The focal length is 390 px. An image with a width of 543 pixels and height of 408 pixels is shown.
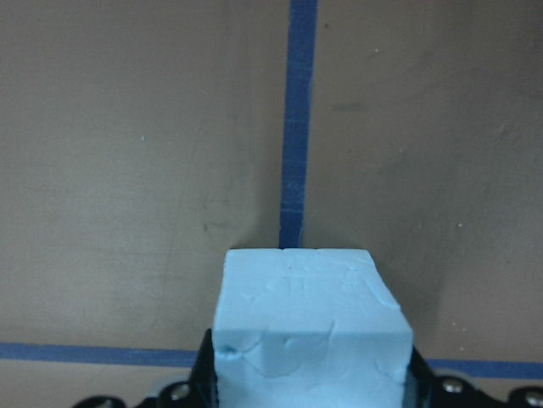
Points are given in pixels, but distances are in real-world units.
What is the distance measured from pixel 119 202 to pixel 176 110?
0.05 m

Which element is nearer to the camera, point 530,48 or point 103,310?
point 530,48

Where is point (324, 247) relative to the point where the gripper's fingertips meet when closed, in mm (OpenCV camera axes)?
(10, -39, 10)

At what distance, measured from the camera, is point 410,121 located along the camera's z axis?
6.05 inches

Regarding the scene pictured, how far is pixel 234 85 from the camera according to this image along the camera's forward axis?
15.1 centimetres

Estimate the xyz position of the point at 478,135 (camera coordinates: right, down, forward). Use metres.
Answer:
(0.081, -0.027, 0.155)

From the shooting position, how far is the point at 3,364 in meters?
0.19

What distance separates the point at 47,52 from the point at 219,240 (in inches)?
3.85

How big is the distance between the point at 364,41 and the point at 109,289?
0.15 m

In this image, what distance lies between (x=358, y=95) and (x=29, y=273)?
0.531 ft

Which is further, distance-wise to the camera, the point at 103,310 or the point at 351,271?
the point at 103,310

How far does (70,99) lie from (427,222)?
15.2 cm

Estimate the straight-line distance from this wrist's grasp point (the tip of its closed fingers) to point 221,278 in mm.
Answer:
46

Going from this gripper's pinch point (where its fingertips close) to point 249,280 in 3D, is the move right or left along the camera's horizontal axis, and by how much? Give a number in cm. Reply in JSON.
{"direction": "left", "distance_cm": 2.0}

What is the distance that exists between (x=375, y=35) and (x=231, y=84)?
56 mm

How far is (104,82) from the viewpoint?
0.496 ft

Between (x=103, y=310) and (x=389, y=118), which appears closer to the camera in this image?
(x=389, y=118)

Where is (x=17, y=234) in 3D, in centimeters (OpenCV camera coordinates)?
(-11.1, 1.3, 17.1)

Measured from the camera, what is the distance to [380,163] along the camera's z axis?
15.9 centimetres

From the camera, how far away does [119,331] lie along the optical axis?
185mm

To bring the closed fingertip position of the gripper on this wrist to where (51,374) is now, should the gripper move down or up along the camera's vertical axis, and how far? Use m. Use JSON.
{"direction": "down", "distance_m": 0.026}

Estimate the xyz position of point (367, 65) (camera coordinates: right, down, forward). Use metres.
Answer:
(0.035, -0.052, 0.148)

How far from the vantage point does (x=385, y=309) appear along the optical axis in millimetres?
125

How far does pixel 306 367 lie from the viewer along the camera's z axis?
0.381 feet

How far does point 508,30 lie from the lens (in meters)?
0.14
